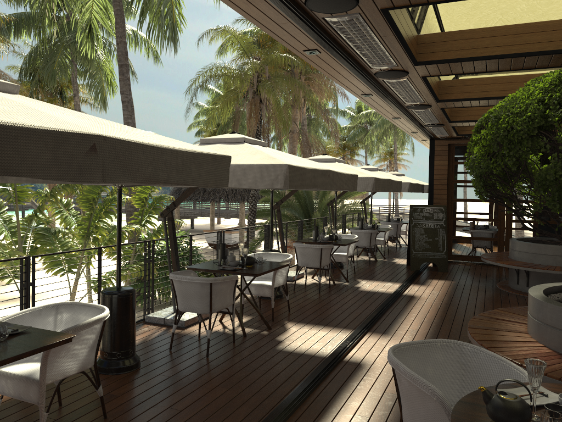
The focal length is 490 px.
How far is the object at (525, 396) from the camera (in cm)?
212.6
